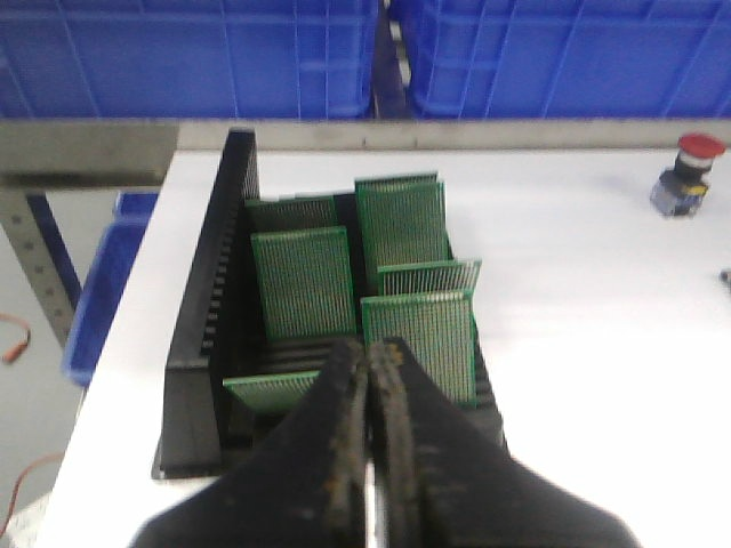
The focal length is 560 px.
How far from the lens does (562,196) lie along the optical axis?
0.56 metres

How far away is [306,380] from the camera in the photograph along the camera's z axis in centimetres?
27.4

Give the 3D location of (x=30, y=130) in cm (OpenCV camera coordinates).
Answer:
(-34.1, -12.0, 57.3)

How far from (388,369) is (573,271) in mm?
405

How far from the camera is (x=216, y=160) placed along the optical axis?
0.59 meters

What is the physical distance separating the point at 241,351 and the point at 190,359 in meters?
0.09

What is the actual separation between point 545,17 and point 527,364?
0.33 meters

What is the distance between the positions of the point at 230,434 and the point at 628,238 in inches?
15.19

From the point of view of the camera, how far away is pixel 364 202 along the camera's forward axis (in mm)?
387

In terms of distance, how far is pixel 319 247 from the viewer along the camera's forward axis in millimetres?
353

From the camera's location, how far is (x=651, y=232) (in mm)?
519

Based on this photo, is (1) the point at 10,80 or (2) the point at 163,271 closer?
(2) the point at 163,271

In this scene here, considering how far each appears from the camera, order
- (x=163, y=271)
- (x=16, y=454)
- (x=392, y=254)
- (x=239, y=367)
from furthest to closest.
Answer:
(x=16, y=454), (x=163, y=271), (x=392, y=254), (x=239, y=367)

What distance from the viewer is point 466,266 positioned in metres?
0.32

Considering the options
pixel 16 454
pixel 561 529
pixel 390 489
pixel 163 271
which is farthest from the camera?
pixel 16 454

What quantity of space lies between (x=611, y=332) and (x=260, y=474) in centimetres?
40.6

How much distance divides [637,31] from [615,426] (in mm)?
393

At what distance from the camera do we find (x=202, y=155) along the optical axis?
596 millimetres

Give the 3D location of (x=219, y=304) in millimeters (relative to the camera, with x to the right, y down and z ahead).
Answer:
(-80, 30, 304)

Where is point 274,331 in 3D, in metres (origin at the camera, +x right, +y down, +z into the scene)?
(-0.061, 0.055, 0.372)

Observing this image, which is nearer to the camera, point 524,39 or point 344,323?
point 344,323

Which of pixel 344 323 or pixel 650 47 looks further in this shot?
pixel 650 47

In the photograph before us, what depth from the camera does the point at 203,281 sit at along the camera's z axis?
315 mm
